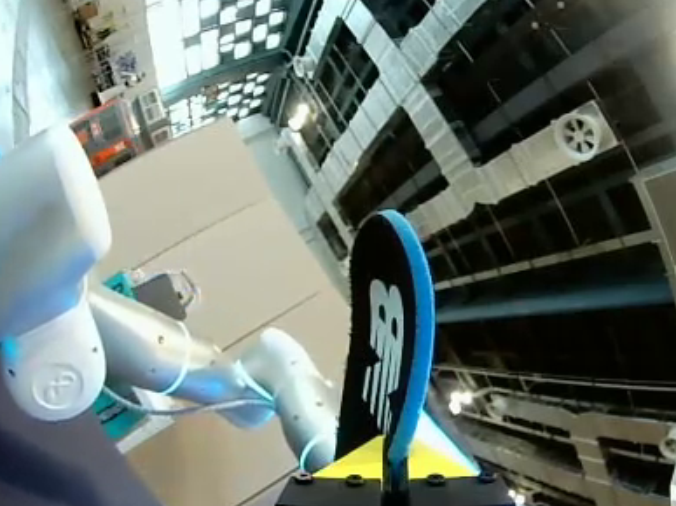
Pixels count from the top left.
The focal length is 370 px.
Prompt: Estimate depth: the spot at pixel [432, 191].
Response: About 21.4 feet.

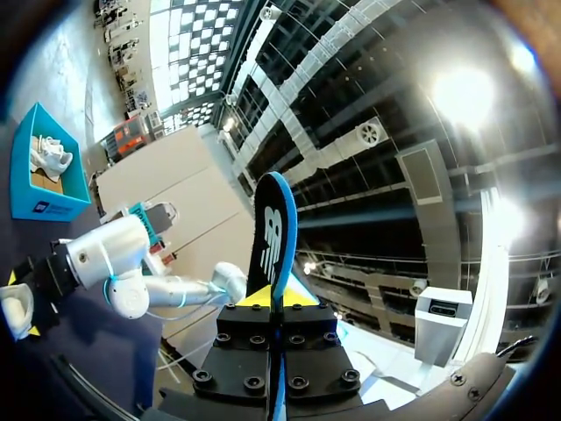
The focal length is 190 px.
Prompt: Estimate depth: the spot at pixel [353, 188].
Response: About 17.4 feet.

